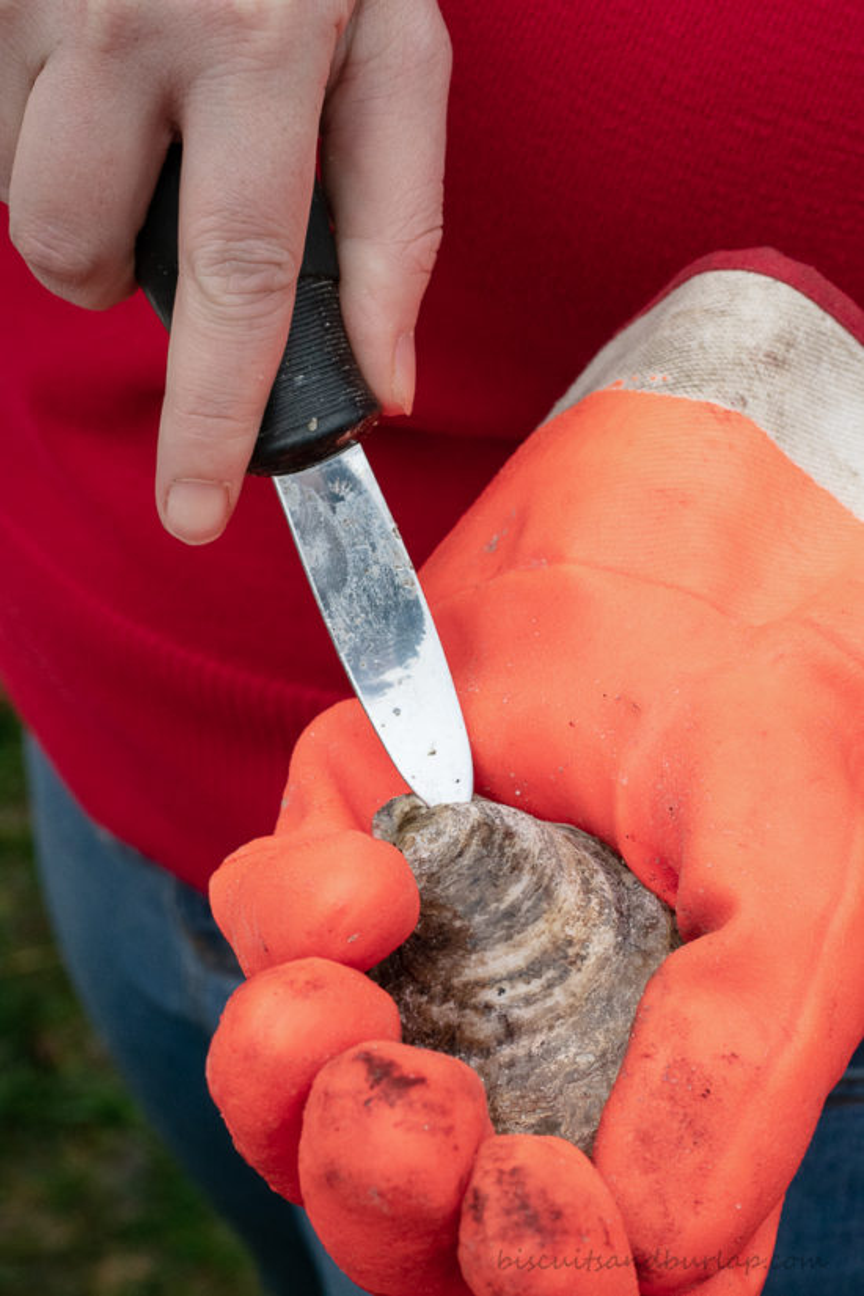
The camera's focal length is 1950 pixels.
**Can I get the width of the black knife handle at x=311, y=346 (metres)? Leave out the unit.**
0.033

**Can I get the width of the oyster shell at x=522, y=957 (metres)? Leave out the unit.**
0.057

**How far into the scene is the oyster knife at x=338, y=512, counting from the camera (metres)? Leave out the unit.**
0.334

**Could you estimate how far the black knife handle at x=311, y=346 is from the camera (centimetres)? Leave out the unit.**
33.4

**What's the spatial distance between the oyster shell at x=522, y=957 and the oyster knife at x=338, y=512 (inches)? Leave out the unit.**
3.2

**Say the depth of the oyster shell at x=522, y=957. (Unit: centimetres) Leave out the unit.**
30.8

